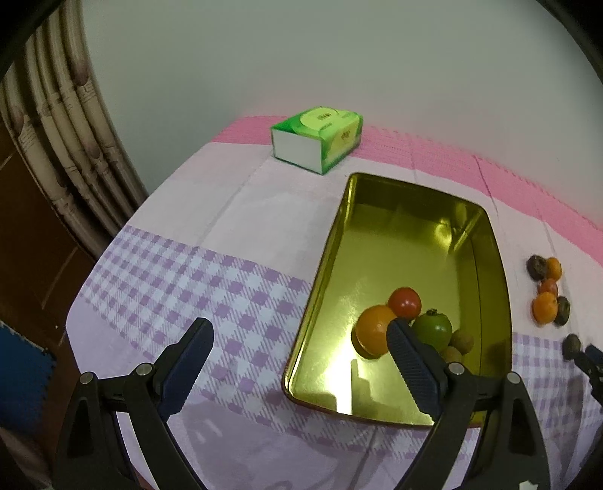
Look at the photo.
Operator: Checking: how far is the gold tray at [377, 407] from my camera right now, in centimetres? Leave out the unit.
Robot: 15.0
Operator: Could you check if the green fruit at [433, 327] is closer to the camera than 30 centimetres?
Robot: yes
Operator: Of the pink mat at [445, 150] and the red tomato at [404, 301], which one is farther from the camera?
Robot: pink mat
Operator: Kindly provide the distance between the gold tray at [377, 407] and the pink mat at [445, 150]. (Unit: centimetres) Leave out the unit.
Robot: 46.8
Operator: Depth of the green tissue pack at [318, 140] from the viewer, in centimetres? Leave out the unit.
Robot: 28.5
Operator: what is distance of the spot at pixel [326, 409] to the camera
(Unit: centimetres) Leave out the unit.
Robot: 11.6
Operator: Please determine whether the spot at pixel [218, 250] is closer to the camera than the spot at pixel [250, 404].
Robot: no
